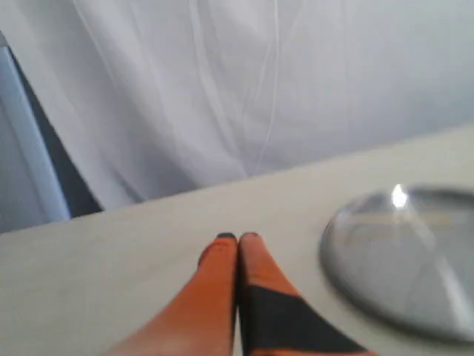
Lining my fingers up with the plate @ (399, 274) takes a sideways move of 17.8 centimetres to the right.
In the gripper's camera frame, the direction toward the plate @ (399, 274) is down.
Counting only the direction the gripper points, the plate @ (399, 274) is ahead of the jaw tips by 23.4 centimetres.
